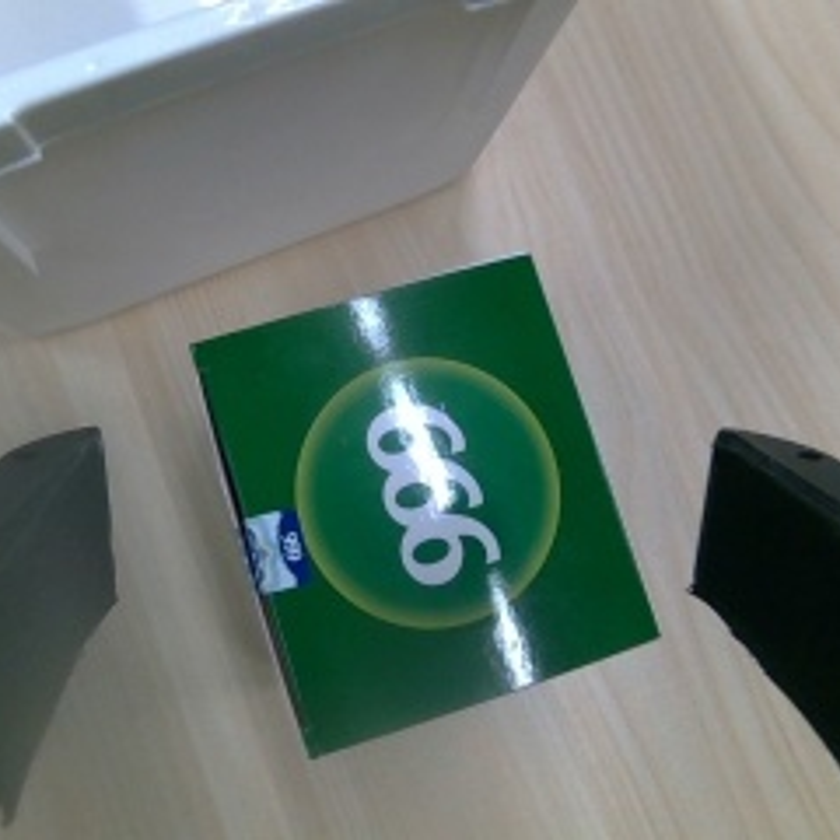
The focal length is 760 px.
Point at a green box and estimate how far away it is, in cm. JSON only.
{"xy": [446, 575], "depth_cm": 15.1}
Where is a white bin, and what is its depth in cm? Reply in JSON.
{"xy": [75, 148], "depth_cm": 12.5}
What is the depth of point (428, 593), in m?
0.151
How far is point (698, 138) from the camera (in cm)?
24.9
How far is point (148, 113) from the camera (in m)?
0.123
